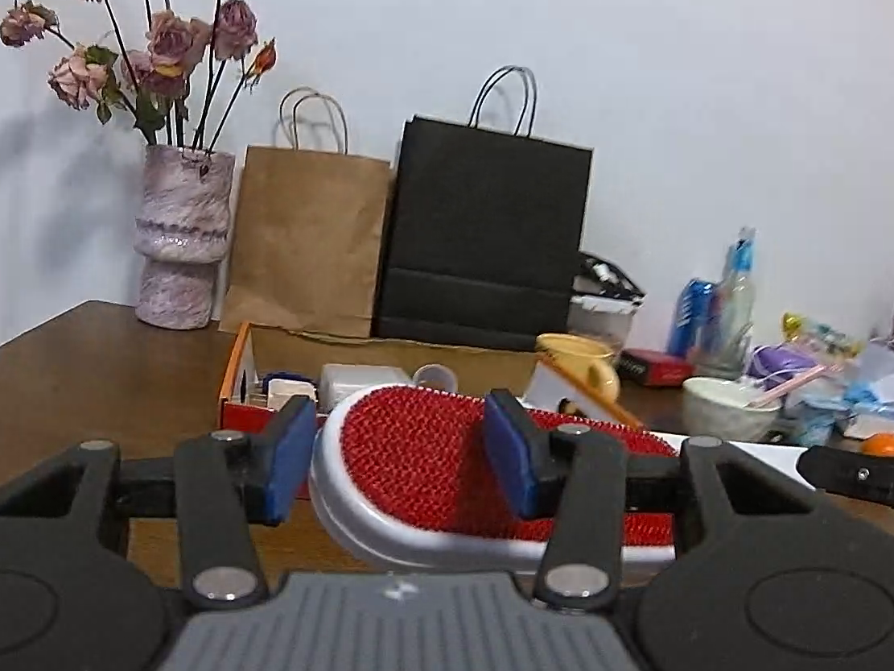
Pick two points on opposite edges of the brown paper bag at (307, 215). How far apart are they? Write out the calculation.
Real span ≈ 20.8 cm
Opposite edges: (237, 205), (383, 226)
Apparent span = √((383 - 237)² + (226 - 205)²) = 148 px
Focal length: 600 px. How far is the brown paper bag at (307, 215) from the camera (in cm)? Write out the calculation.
Distance = focal length × real span / apparent span = 600 × 20.8 / 148 = 84.3 cm
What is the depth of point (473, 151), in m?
0.77
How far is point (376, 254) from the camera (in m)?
0.80
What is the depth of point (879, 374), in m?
0.70
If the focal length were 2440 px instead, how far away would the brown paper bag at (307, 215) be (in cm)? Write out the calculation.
Distance = focal length × real span / apparent span = 2440 × 20.8 / 148 = 342.9 cm
